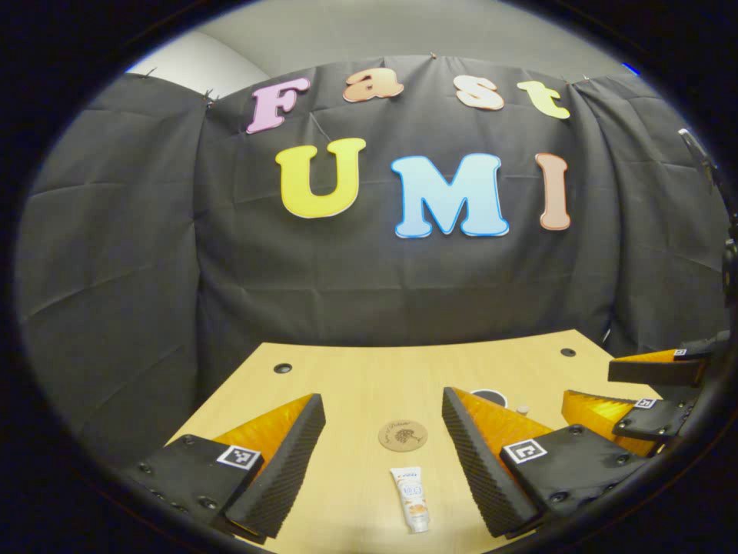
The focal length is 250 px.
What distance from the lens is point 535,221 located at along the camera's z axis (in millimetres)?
771

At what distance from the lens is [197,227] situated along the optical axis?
946 mm

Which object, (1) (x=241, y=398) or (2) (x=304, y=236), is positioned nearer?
(1) (x=241, y=398)

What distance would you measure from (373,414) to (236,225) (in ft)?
3.175

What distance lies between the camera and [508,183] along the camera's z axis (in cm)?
77.7

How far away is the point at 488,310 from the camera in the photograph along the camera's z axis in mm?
847

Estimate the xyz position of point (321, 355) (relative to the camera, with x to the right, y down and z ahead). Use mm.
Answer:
(-150, 279, 719)

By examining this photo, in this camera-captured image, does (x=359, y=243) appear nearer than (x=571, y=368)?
No

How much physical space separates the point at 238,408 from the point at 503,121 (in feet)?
4.898

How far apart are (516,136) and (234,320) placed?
1555 millimetres

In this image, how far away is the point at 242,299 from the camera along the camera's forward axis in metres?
0.954

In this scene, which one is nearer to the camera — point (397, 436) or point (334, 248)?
point (397, 436)

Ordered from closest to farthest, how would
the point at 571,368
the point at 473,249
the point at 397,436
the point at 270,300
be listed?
the point at 397,436, the point at 571,368, the point at 473,249, the point at 270,300

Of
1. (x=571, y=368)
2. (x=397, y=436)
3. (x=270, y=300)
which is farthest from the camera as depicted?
(x=270, y=300)

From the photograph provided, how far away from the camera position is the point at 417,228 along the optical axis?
34.33 inches

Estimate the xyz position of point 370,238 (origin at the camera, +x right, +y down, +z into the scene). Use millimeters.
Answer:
(7, -161, 900)

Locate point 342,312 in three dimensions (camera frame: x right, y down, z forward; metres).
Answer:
(-0.102, 0.152, 0.922)

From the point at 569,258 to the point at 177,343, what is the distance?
67.43 inches

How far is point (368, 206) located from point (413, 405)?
0.767m

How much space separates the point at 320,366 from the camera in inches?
25.87

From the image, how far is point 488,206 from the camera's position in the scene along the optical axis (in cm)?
80.5

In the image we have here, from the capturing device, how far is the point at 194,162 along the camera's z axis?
897 mm

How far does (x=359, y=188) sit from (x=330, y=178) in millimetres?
134
